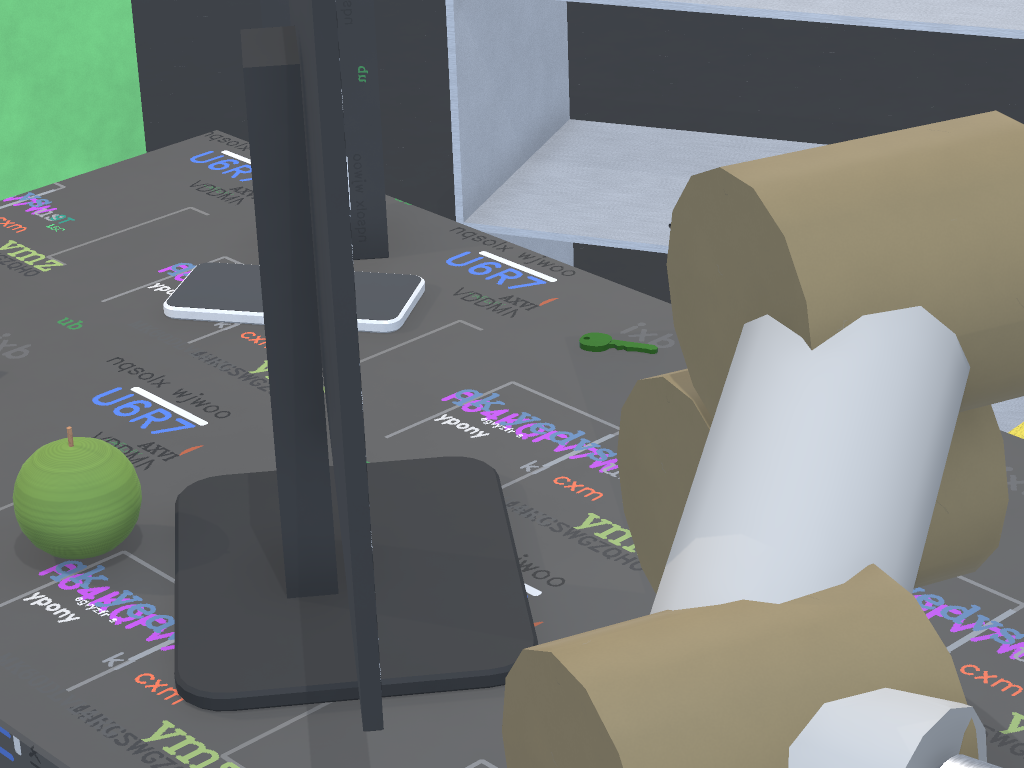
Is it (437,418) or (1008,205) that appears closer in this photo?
(1008,205)

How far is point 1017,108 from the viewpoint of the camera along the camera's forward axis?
366.8 centimetres

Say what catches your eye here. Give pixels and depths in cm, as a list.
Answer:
- monitor [423,510]: 134.5 cm

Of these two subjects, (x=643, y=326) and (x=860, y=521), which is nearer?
(x=860, y=521)

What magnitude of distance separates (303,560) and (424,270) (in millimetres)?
423

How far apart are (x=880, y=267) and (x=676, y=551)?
0.413 ft

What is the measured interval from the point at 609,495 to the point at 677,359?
6.69 inches

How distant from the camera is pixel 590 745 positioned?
0.810 meters

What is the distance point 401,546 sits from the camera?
131.1 cm

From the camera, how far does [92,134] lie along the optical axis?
1.960m

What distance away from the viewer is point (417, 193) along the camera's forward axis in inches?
136.08

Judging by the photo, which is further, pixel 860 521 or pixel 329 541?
pixel 329 541

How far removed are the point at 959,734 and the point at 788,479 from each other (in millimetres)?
106

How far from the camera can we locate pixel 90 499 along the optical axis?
1298mm

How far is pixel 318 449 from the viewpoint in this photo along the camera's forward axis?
1.236 metres

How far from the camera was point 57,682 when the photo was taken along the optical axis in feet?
4.022

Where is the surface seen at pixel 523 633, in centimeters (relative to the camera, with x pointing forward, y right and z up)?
(123.2, 0.5, -11.7)

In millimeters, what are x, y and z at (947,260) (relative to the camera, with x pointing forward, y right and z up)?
(927, 154, 44)
